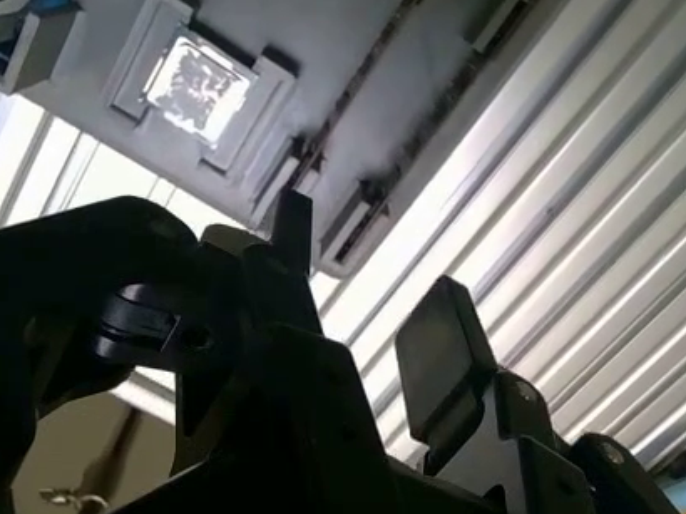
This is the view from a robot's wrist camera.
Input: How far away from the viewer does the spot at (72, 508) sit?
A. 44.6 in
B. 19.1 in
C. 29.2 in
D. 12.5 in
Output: B
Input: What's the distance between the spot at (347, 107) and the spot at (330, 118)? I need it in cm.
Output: 0.8 cm.
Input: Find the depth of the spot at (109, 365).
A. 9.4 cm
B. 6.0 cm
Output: A
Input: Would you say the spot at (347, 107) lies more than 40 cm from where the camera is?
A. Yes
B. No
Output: B
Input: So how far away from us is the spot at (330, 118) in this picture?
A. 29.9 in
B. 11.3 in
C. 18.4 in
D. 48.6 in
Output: B
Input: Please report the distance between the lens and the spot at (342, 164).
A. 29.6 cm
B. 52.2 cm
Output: A
